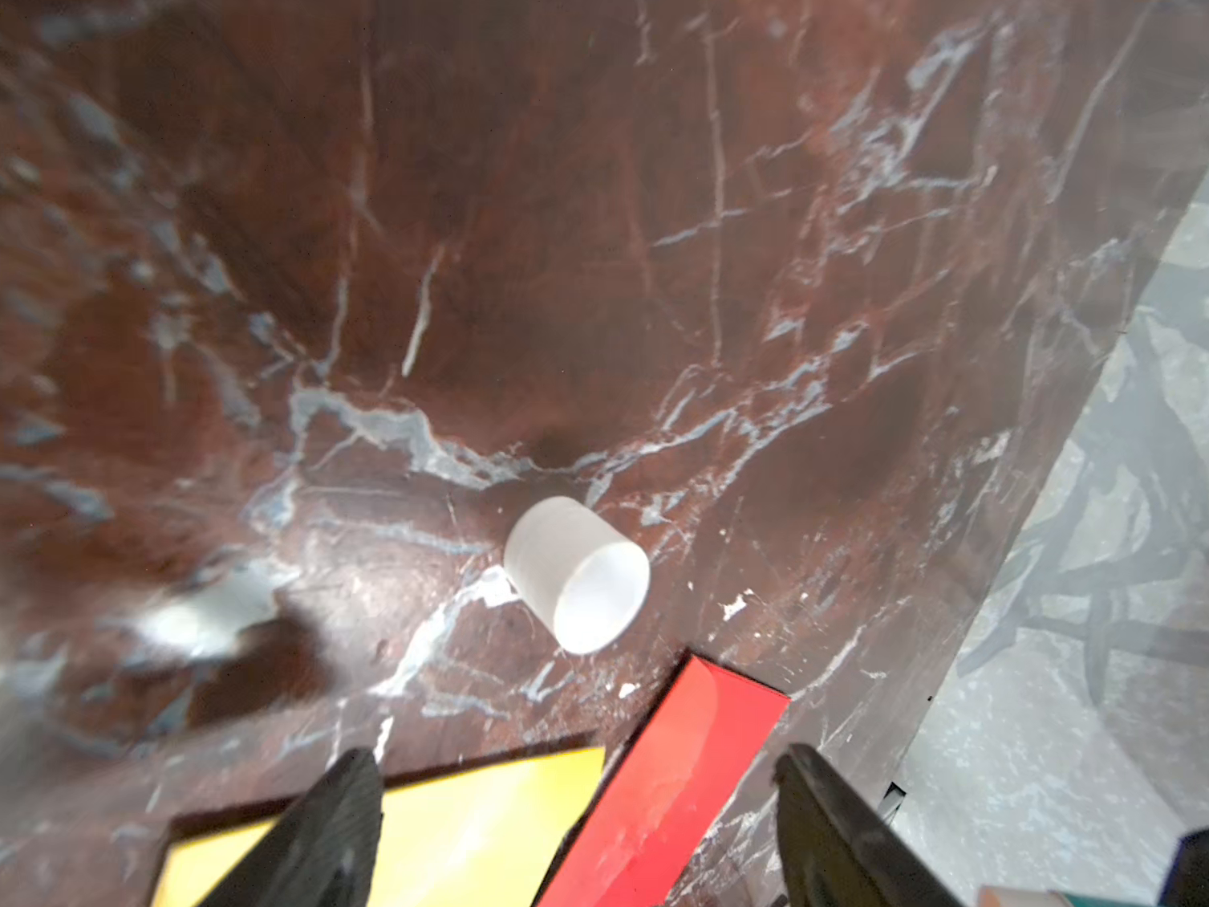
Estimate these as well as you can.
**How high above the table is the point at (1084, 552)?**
3.4 centimetres

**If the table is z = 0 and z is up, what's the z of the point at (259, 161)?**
0.0 centimetres

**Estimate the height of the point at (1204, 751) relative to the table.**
15.5 centimetres

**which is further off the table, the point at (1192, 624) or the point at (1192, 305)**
the point at (1192, 624)

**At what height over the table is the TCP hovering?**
3.9 centimetres

